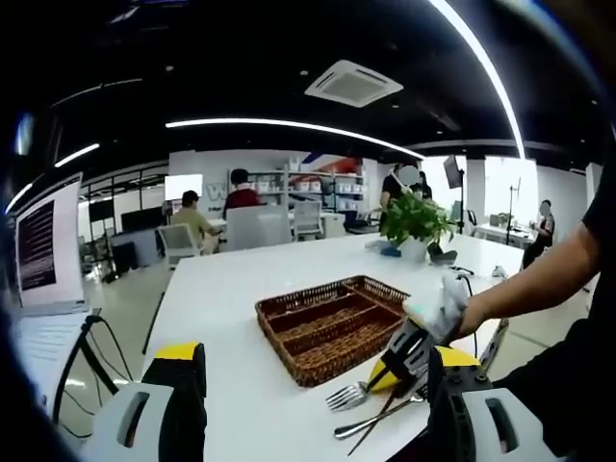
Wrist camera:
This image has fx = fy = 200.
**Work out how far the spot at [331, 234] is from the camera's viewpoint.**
approximately 324.2 cm

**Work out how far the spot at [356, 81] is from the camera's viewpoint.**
approximately 167.9 cm

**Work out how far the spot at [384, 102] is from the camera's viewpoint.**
approximately 255.0 cm

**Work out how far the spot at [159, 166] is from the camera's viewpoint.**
approximately 355.3 cm

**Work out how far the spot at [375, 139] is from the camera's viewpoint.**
approximately 402.9 cm

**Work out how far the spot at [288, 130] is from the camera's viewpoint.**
approximately 431.8 cm

